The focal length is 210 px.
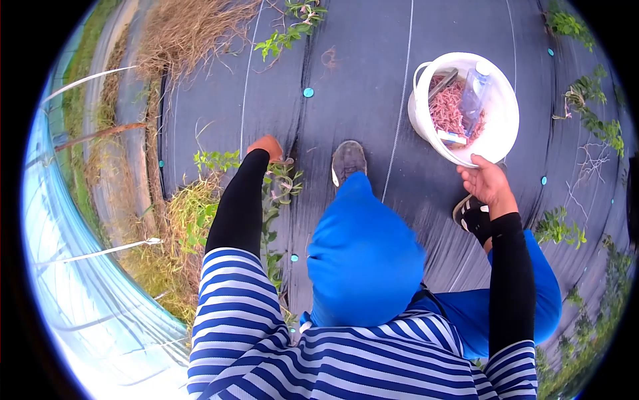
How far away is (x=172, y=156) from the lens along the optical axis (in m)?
0.666

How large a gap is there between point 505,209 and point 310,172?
536 mm

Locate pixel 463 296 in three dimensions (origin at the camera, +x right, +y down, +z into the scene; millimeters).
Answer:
(294, 209, 359)

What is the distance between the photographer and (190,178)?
26.54 inches

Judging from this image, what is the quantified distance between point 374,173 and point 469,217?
332mm

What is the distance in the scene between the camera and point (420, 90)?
0.334 m

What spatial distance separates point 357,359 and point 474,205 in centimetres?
54.6

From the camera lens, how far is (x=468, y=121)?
1.313ft

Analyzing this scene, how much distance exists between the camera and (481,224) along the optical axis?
47.2cm

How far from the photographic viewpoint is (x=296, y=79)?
0.526m

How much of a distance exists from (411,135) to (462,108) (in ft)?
0.637

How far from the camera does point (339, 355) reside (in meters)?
0.173

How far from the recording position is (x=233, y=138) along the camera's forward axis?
1.992ft

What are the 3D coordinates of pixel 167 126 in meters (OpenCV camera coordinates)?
(-0.734, -0.340, 0.633)

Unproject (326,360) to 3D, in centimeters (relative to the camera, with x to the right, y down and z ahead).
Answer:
(-0.7, 16.5, 17.0)

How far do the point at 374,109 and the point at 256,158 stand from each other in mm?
375

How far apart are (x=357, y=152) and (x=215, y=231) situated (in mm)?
429

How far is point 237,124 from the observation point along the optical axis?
583 millimetres
